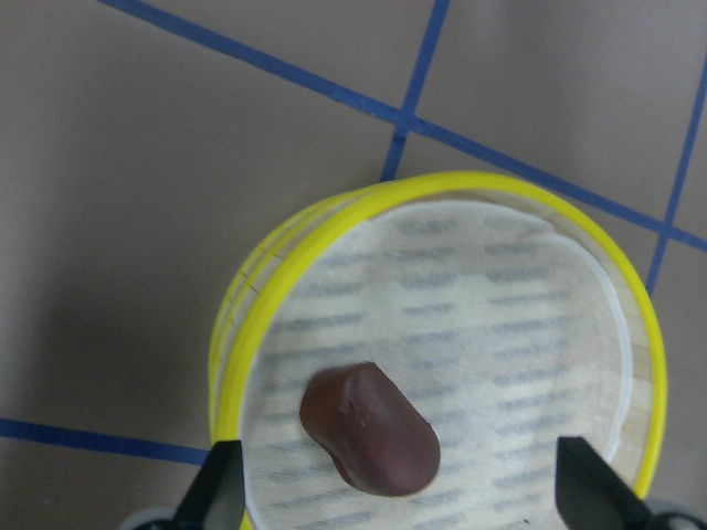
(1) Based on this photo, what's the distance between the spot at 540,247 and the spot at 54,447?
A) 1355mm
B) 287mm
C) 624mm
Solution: B) 287mm
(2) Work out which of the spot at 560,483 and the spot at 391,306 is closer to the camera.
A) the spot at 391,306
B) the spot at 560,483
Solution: B) the spot at 560,483
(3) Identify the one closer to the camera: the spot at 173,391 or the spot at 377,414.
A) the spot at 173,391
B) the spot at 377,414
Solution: B) the spot at 377,414
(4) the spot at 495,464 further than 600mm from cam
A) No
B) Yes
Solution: A) No
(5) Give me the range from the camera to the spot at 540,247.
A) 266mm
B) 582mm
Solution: A) 266mm
